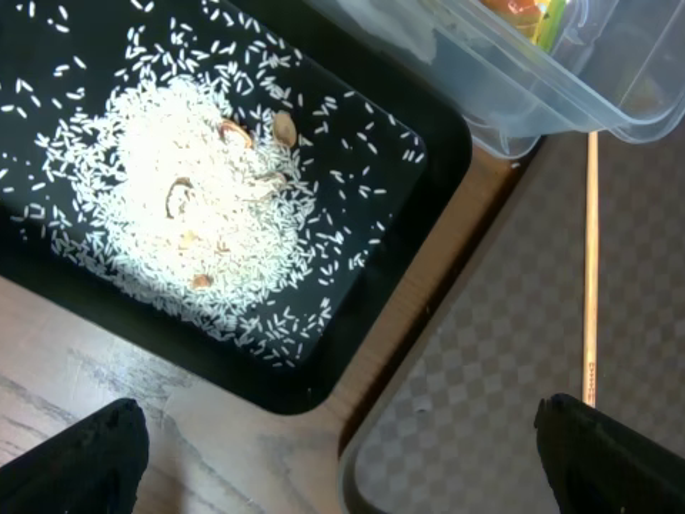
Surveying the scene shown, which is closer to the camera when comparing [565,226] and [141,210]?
[141,210]

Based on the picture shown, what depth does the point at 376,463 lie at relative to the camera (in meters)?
0.299

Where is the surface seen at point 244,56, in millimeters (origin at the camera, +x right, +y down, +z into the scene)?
(-54, -111, 254)

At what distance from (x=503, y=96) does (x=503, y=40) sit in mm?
62

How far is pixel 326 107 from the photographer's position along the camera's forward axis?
26.6 centimetres

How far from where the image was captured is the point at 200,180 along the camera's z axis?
257 mm

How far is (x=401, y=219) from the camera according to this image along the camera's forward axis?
28.0cm

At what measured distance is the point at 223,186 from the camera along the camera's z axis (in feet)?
0.852

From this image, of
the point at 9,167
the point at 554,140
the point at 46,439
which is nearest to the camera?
the point at 9,167

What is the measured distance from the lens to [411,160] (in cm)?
28.0

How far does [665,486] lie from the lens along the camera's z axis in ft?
0.199

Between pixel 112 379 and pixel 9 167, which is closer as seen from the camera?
pixel 9 167

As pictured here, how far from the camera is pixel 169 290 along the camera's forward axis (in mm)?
261

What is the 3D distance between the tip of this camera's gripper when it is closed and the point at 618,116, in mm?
173

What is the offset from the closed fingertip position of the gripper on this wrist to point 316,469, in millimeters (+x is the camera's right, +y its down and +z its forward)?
(-15, 101, 199)

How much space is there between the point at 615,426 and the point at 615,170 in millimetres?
281

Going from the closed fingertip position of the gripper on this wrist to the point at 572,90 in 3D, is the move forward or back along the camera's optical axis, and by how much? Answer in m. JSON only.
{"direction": "forward", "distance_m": 0.091}

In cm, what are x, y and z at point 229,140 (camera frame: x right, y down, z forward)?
(-6.3, -6.5, 25.8)

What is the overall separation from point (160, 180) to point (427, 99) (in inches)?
5.99

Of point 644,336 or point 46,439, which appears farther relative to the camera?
point 644,336

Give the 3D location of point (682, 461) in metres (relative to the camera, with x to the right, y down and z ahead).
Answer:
(0.049, 0.029, 0.066)

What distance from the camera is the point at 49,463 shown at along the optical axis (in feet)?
0.216

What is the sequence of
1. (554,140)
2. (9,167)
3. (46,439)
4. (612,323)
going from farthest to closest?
(612,323), (554,140), (46,439), (9,167)

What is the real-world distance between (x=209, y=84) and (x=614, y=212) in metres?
0.270

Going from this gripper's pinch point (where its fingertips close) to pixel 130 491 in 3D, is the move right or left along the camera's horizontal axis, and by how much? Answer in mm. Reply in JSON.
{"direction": "left", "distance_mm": 39}

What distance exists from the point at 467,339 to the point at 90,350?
0.745ft

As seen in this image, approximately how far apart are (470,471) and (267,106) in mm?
269
